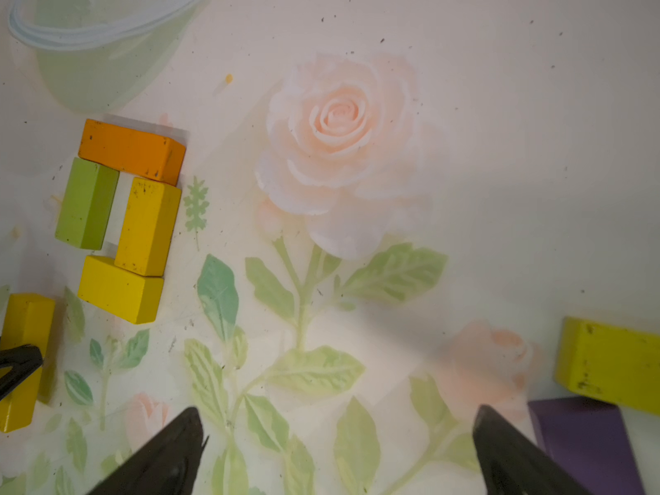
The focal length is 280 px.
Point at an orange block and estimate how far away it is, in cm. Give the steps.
Position in the image: (142, 153)
Edges: (126, 171), (137, 130)
Size in pixels = sqrt((137 - 126)^2 + (171 - 130)^2) = 42 px
True size ≈ 2.8 cm
Distance from the camera = focal length * true size / size in pixels = 280 * 2.8 / 42 = 18.7 cm
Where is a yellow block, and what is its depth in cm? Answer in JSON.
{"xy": [625, 358], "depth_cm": 11.3}
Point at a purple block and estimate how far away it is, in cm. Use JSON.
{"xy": [579, 425], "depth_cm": 11.6}
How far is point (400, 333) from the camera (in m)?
0.15
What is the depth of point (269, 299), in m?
0.17
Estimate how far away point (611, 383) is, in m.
0.11
